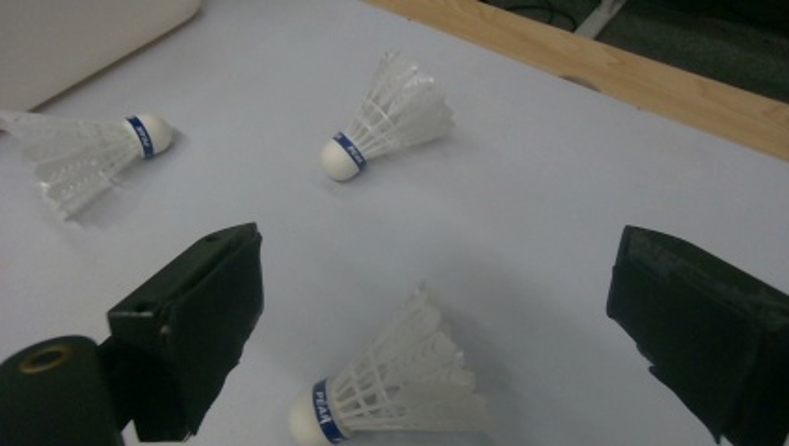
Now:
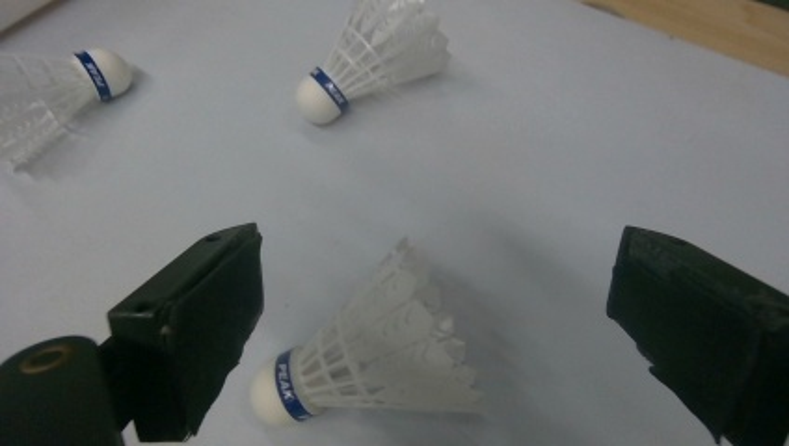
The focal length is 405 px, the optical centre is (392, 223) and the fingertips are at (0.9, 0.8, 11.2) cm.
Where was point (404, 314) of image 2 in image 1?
[431, 343]
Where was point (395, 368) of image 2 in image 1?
[421, 391]
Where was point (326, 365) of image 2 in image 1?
[360, 390]
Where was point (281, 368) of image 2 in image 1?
[319, 395]
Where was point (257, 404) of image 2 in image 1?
[296, 429]
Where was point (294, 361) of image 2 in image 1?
[330, 389]
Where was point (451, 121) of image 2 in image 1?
[455, 178]
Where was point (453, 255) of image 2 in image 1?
[461, 296]
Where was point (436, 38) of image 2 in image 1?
[443, 110]
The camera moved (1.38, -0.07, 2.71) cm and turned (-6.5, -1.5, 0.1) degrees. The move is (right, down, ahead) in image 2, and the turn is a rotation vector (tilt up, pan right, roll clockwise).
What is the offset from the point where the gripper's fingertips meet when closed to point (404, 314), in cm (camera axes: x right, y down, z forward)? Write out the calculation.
In image 1: (431, 343)
Lens distortion: small
Without the rotation = (431, 343) rotated by (6.5, 1.5, -0.1) degrees = (441, 295)
Shift in x = 441 - 404 = 37 px
Pixels from centre = 441 - 392 = 49 px
Depth = (focal length × move right - pixels from centre × move ahead) / shift = (405 × 1.38 - 49 × 2.71) / 37 = (558.9 - 132.79) / 37 = 426.11 / 37 = 11.5 cm
Right of the camera = (x - centre x) × depth / focal length = (404 - 392) × 11.5 / 405 = 0.3 cm
Down from the camera = (y - centre y) × depth / focal length = (314 - 223) × 11.5 / 405 = 2.6 cm
Offset = (right, down, depth) - fingertips = (0.3, 2.6, 11.5) - (0.9, 0.8, 11.2) = (-0.6, 1.8, 0.3) cm
Would the fingertips close on that exact spot? maybe
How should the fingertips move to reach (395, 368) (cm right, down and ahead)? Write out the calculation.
In image 1: (421, 391)
Lens distortion: small
Without the rotation = (421, 391) rotated by (6.5, 1.5, -0.1) degrees = (431, 340)
Shift in x = 431 - 395 = 36 px
Pixels from centre = 431 - 392 = 39 px
Depth = (focal length × move right - pixels from centre × move ahead) / shift = (405 × 1.38 - 39 × 2.71) / 36 = (558.9 - 105.69) / 36 = 453.21 / 36 = 12.6 cm
Right of the camera = (x - centre x) × depth / focal length = (395 - 392) × 12.6 / 405 = 0.1 cm
Down from the camera = (y - centre y) × depth / focal length = (368 - 223) × 12.6 / 405 = 4.5 cm
Offset = (right, down, depth) - fingertips = (0.1, 4.5, 12.6) - (0.9, 0.8, 11.2) = (-0.8, 3.7, 1.4) cm
Would the fingertips close on that exact spot? no
